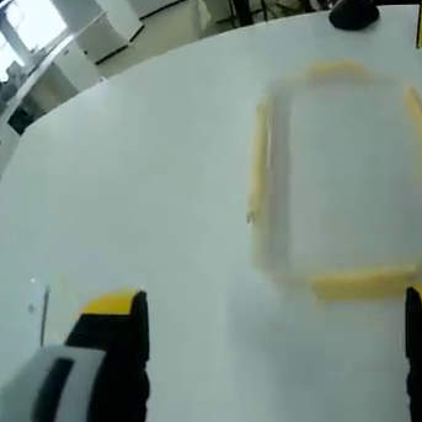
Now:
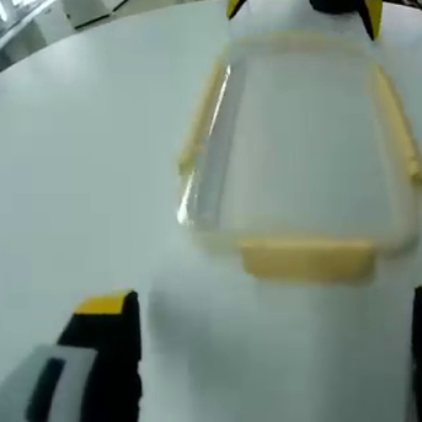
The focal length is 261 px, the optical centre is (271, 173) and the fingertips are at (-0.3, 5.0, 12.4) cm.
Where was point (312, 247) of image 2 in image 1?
[369, 275]
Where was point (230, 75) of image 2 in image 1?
[275, 114]
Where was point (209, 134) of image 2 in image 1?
[268, 179]
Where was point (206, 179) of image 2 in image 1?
[272, 224]
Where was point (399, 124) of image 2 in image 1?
out of view
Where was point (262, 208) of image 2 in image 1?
[323, 244]
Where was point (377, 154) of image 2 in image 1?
[415, 180]
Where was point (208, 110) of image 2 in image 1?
[264, 154]
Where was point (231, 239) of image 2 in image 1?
[302, 277]
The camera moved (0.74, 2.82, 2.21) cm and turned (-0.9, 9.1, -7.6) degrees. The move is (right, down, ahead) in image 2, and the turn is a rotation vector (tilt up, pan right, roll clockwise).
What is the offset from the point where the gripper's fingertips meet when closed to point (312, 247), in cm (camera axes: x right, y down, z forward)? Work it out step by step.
Match in image 1: (369, 275)
Lens distortion: too large to triangulate
Depth ≈ 13.4 cm
Right of the camera = (x − centre x) × depth / focal length = (312 − 271) × 13.4 / 261 = 2.1 cm
Down from the camera = (y − centre y) × depth / focal length = (247 − 173) × 13.4 / 261 = 3.8 cm
From the fingertips = (right, down, depth) − fingertips = (2.1, 3.8, 13.4) − (-0.3, 5.0, 12.4) = (2.4, -1.2, 1.0) cm
Would closing now pinch that exact spot? maybe
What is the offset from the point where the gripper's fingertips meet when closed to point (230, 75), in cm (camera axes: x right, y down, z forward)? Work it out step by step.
Match in image 1: (275, 114)
Lens distortion: too large to triangulate
Depth ≈ 22.4 cm
Right of the camera ≈ -3.7 cm
Down from the camera ≈ -9.0 cm
From the fingertips = (right, down, depth) − fingertips = (-3.7, -9.0, 22.4) − (-0.3, 5.0, 12.4) = (-3.4, -14.0, 10.0) cm
Would closing now pinch that exact spot? no
